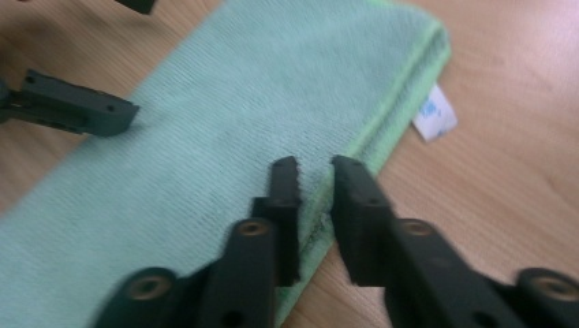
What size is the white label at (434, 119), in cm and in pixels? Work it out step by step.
Physical span ≈ 1.9 cm
Opposite edges: (423, 101), (443, 133)
Span in the image = √((443 - 423)² + (133 - 101)²) = 38 px
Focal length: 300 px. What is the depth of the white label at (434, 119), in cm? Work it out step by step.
Depth = focal length · physical span / span in the image = 300 · 1.9 / 38 = 15.0 cm
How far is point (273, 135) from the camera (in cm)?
13.3
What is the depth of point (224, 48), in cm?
16.2
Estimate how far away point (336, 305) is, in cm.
11.8
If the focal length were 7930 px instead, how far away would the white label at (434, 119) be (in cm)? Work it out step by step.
Depth = focal length · physical span / span in the image = 7930 · 1.9 / 38 = 396.5 cm
